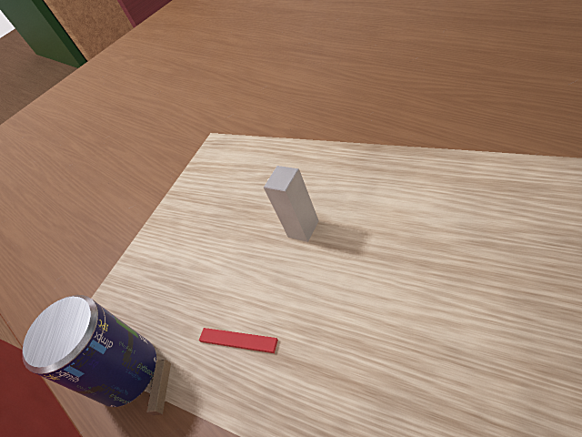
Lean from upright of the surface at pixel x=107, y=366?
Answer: 0 degrees
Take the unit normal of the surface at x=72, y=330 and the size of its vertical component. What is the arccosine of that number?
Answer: 0 degrees
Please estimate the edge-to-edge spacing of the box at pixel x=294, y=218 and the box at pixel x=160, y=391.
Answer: 190 millimeters
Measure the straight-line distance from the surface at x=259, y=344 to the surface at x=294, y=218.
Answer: 138 millimeters
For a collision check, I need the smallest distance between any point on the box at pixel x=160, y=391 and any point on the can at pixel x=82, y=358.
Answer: 5 millimeters
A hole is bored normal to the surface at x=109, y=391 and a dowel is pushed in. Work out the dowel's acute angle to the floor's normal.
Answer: 90 degrees
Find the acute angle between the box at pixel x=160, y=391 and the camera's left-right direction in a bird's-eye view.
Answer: 89 degrees
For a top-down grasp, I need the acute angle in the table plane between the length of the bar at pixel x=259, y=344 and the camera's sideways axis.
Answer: 15 degrees
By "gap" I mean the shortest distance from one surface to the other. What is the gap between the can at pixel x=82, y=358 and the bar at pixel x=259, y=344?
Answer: 49 millimeters
